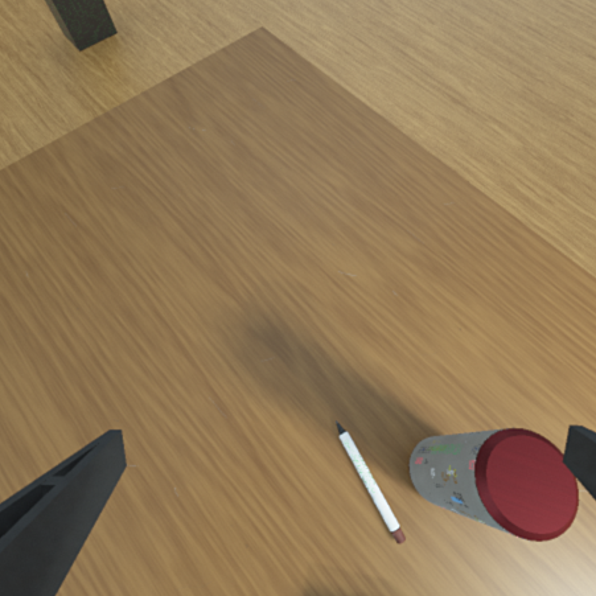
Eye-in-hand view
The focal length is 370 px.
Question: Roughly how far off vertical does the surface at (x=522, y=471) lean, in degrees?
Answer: 90

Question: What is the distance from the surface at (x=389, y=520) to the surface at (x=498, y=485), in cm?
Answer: 13.4

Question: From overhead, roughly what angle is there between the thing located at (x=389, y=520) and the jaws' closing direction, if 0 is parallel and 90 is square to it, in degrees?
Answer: 62

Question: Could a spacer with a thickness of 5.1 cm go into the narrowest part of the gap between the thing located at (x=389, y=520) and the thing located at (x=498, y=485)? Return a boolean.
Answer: false

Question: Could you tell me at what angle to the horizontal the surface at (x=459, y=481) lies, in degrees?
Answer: 90

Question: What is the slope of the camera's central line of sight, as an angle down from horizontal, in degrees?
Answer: 68

